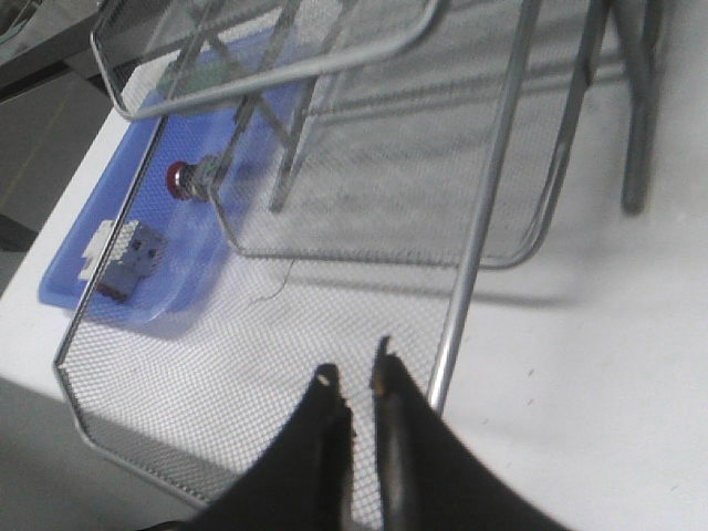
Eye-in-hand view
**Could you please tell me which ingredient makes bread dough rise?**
Yeast

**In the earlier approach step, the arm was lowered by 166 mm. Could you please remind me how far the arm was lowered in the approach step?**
The arm was lowered by 166 mm.

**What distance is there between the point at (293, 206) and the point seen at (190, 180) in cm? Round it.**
Approx. 12 centimetres

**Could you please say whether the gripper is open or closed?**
Nearly closed

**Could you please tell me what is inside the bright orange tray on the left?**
The tray on the left is actually blue rather than orange, and it holds a few small objects.

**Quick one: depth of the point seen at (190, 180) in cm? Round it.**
Approx. 51 centimetres

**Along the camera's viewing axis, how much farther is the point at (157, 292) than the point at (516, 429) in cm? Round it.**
Approx. 23 centimetres

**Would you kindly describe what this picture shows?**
A dark gripper is in front of a grey metal mesh rack on a white surface, with a blue tray of small objects behind the rack.

